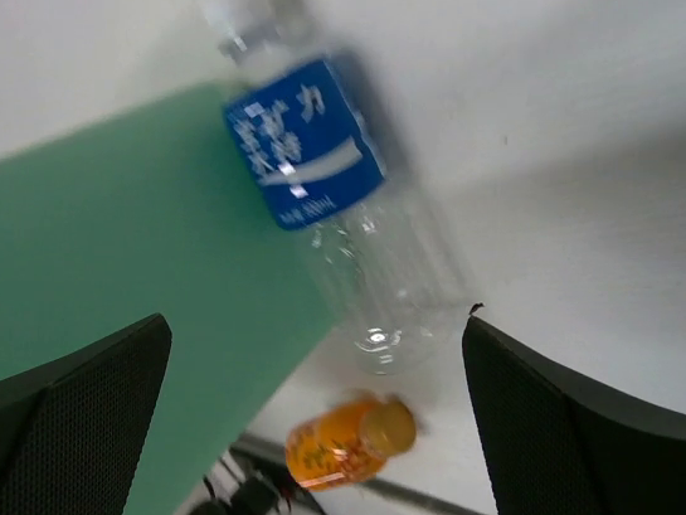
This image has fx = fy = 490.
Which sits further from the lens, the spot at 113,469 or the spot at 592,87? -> The spot at 592,87 sits farther back.
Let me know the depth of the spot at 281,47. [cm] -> About 26.7 centimeters from the camera.
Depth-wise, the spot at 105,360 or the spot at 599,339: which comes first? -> The spot at 105,360 is in front.
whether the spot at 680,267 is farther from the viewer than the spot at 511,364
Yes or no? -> Yes.
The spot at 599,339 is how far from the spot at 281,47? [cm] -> Estimated: 22.5 centimeters.
